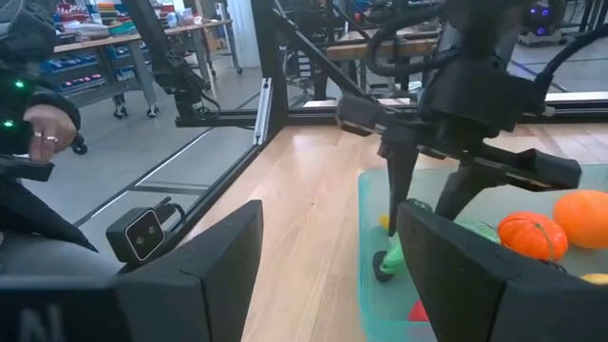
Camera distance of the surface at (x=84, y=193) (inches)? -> 94.3
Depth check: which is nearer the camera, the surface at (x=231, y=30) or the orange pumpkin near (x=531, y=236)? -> orange pumpkin near (x=531, y=236)
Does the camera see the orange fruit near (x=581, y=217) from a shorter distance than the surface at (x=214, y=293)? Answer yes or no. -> no
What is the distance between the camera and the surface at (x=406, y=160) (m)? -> 0.248
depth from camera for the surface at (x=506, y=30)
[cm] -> 22.1
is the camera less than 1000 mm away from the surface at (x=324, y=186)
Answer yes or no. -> yes
